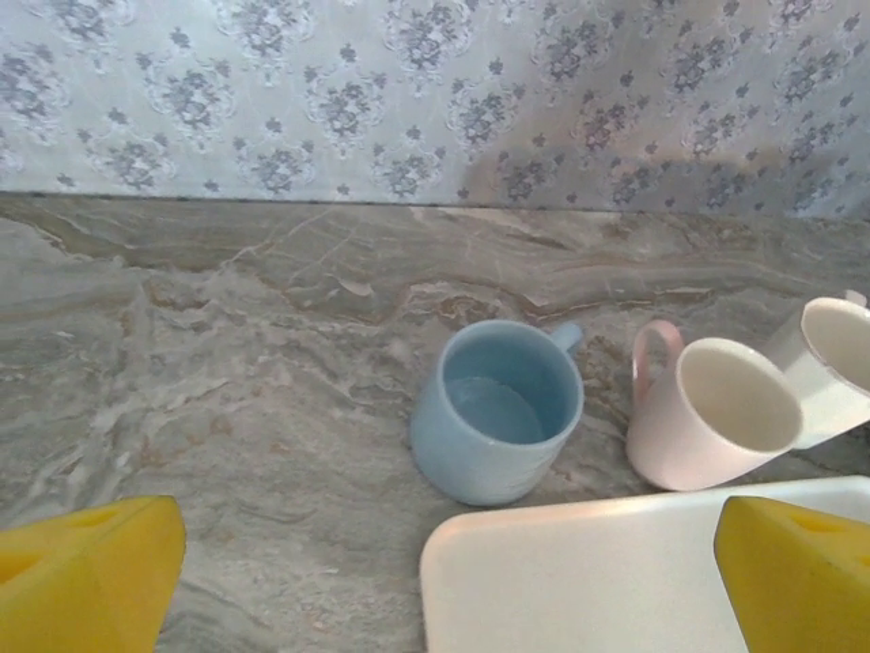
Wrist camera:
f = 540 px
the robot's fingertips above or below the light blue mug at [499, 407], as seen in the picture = Below
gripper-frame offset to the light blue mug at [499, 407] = Right: 3.9 centimeters, down: 15.5 centimeters and forward: 26.7 centimeters
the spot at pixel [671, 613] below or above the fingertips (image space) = Below
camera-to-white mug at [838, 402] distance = 34.2 centimeters
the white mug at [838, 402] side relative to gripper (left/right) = Right
